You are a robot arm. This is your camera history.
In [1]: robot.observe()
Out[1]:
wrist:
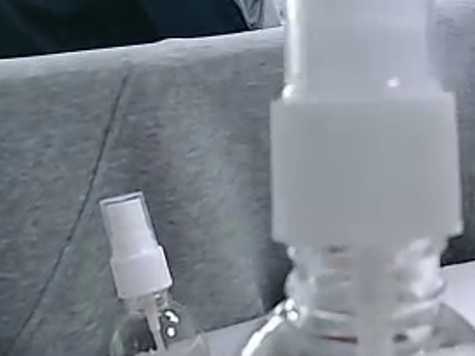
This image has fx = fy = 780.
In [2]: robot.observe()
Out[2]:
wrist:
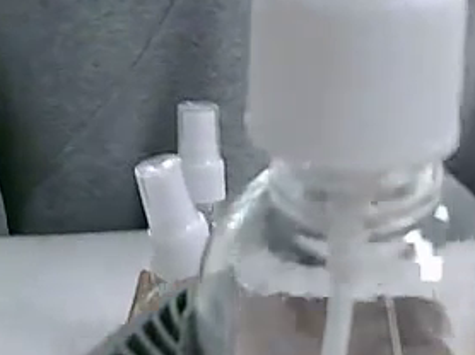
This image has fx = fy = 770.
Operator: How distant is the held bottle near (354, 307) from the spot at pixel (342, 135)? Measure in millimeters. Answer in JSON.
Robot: {"estimate_mm": 26}
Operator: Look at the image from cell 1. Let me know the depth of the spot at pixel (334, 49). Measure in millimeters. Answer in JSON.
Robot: {"estimate_mm": 92}
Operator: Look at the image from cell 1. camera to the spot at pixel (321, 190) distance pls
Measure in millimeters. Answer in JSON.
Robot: {"estimate_mm": 94}
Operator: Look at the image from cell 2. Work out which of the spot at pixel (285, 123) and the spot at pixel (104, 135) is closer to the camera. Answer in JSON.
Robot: {"estimate": "spot at pixel (285, 123)"}
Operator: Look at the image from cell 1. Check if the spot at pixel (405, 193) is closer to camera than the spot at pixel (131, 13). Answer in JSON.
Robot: {"estimate": true}
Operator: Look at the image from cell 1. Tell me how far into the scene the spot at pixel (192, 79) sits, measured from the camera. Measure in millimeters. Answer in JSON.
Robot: {"estimate_mm": 443}
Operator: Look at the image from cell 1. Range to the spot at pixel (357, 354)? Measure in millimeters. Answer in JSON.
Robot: {"estimate_mm": 95}
